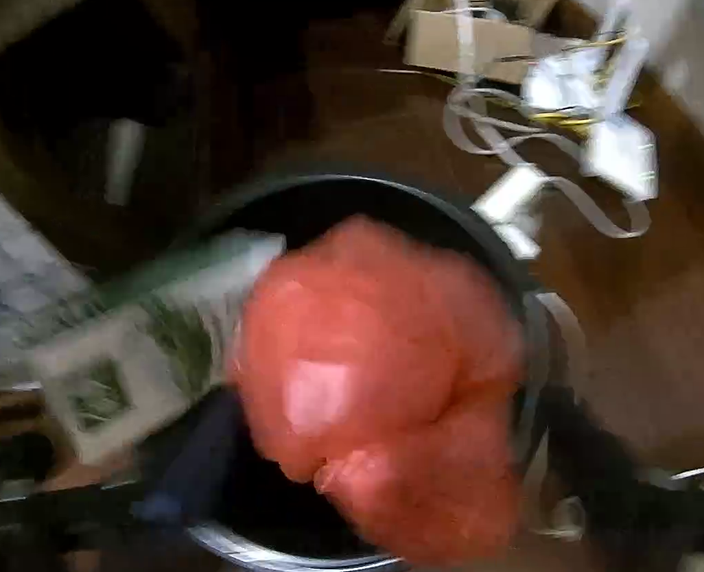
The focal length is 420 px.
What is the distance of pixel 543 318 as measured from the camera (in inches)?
8.17

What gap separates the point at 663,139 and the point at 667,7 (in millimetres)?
242

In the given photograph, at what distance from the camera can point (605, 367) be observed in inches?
16.63

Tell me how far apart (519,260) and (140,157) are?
0.506 metres

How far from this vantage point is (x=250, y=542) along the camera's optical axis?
7.01 inches

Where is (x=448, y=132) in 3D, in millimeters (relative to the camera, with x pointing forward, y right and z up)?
(591, 142, 230)

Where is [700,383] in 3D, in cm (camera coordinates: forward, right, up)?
(39.3, 44.2, -13.2)

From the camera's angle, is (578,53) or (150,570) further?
(578,53)

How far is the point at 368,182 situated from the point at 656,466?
452 millimetres

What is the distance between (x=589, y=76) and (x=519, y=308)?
0.618 meters

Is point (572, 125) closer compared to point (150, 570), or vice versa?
point (150, 570)

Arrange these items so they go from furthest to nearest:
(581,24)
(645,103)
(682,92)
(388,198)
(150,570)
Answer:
1. (581,24)
2. (645,103)
3. (682,92)
4. (150,570)
5. (388,198)

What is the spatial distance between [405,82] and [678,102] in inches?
19.07

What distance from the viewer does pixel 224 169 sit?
596 mm

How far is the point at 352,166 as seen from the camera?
26.4 centimetres

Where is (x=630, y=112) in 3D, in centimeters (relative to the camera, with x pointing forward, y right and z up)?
(59.4, 49.9, 31.5)

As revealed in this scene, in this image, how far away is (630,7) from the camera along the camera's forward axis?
0.513 meters

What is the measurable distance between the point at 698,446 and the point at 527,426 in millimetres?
406

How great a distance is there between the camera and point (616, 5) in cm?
51.2

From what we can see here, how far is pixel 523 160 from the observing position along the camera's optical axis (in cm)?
55.2

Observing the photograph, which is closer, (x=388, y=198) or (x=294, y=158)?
(x=388, y=198)

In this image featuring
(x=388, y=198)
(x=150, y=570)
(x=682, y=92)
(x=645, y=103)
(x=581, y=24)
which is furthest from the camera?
(x=581, y=24)

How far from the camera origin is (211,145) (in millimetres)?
621
